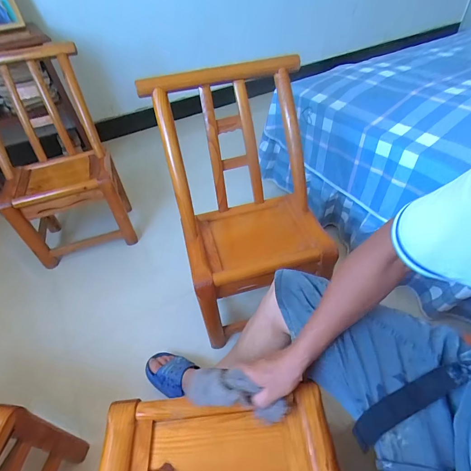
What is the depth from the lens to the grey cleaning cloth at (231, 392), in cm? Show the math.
Opposite edges: (189, 380), (288, 404)
Real size across the view ~ 18.1 cm
Apparent size = sqrt((288 - 189)**2 + (404 - 380)**2) = 102 px
Focal length ~ 300 px
Depth = focal length * real size / apparent size = 300 * 18.1 / 102 = 53.2 cm
